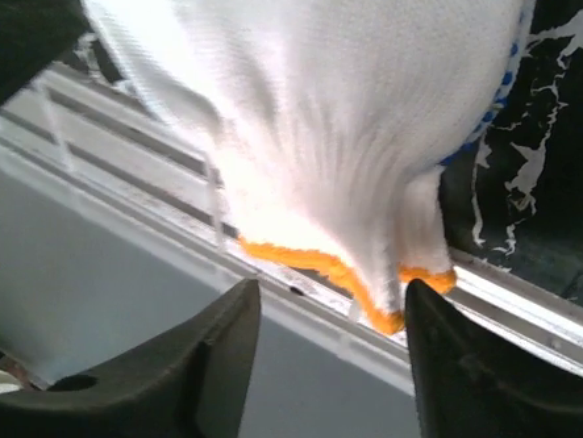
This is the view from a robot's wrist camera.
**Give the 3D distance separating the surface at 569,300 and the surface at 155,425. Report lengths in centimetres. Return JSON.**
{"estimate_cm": 13.2}

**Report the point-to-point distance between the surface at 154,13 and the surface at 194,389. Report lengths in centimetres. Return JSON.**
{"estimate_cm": 10.5}

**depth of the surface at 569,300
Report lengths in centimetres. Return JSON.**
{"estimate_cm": 15.1}

